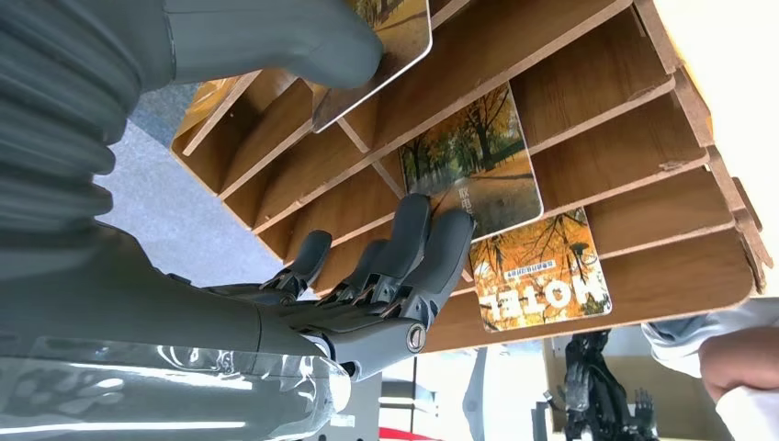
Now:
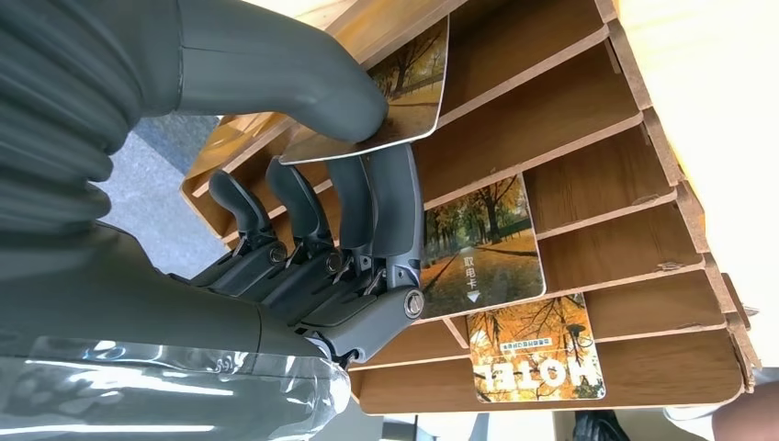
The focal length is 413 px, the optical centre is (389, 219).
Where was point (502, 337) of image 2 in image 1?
[506, 265]
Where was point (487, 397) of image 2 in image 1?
[494, 326]
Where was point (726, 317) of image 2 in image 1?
[734, 215]
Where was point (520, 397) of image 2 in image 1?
[527, 322]
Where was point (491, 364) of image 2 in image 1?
[496, 293]
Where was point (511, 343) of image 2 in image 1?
[514, 270]
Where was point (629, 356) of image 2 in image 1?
[636, 273]
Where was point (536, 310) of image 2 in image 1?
[537, 234]
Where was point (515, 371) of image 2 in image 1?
[521, 297]
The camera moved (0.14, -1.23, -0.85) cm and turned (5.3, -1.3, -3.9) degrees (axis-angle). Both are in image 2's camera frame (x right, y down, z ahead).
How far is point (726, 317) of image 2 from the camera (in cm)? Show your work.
In image 1: (734, 215)
Lens distortion: small
With the camera's turn undone = (734, 215) rotated by (-5.3, 1.3, 3.9) degrees = (751, 278)
Parallax in y = 278 - 317 = -39 px
Pixels from centre = 278 - 219 = 59 px
Depth = (focal length * move down - pixels from centre * move ahead) / parallax = (413 * (-1.23) - 59 * (-0.85)) / (-39) = (-507.99 - (-50.15)) / (-39) = -457.84 / (-39) = 11.7 cm
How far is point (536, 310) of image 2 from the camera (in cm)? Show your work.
In image 1: (537, 234)
Lens distortion: small
With the camera's turn undone = (537, 234) rotated by (-5.3, 1.3, 3.9) degrees = (546, 283)
Parallax in y = 283 - 310 = -27 px
Pixels from centre = 283 - 219 = 64 px
Depth = (focal length * move down - pixels from centre * move ahead) / parallax = (413 * (-1.23) - 64 * (-0.85)) / (-27) = (-507.99 - (-54.4)) / (-27) = -453.59 / (-27) = 16.8 cm
